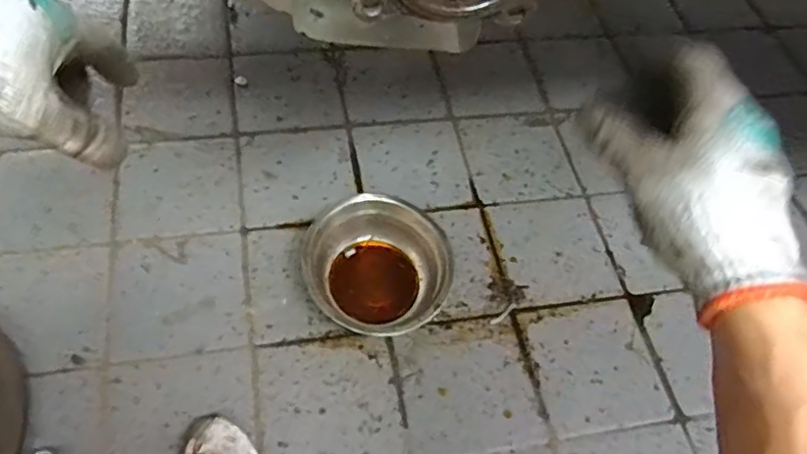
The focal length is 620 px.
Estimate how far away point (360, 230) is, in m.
0.698
